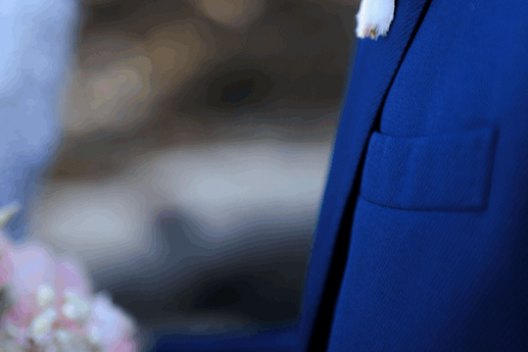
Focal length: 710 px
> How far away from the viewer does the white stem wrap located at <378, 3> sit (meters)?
0.427 meters.
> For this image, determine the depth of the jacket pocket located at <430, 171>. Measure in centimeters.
40.9 centimeters.
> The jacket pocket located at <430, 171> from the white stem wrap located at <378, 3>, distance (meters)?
0.104 meters.
